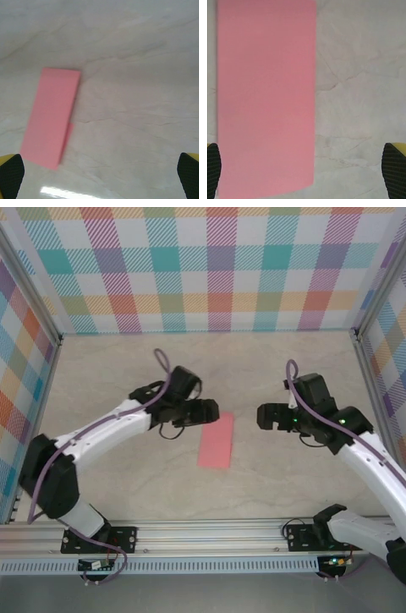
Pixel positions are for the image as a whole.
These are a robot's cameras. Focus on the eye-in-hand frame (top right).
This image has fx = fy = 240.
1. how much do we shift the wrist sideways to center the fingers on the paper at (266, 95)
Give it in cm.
left: 3.3 centimetres
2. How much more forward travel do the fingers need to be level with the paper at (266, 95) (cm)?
13.0 centimetres
